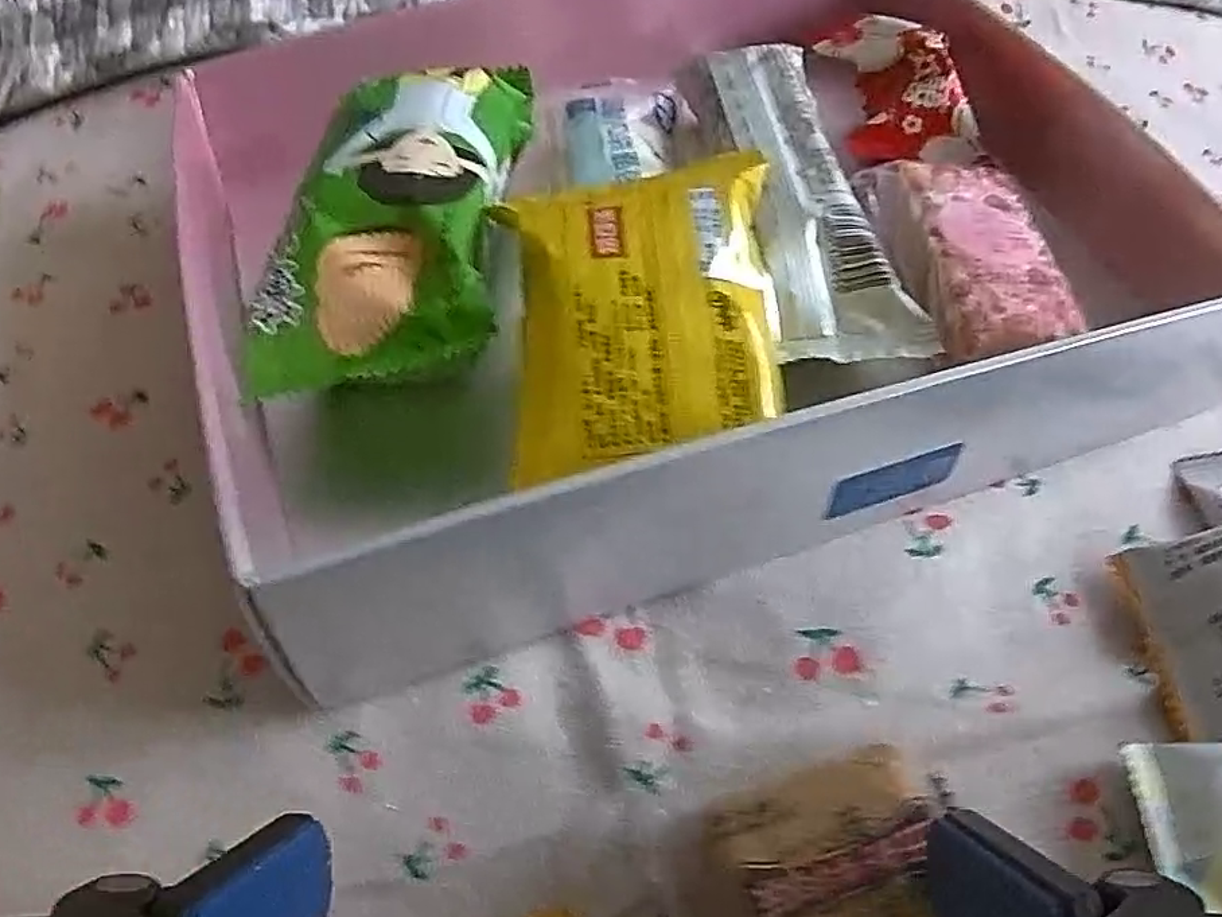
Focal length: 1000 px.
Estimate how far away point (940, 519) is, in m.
0.217
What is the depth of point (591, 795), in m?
0.186
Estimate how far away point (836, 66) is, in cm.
29.4
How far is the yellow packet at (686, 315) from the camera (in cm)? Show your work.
Actual size: about 5.5 cm
Opposite edges: (520, 329), (779, 308)
Size in the image = sqrt((779 - 520)^2 + (329 - 308)^2) = 260 px
Depth = focal length * actual size / size in the image = 1000 * 5.5 / 260 = 21.2 cm
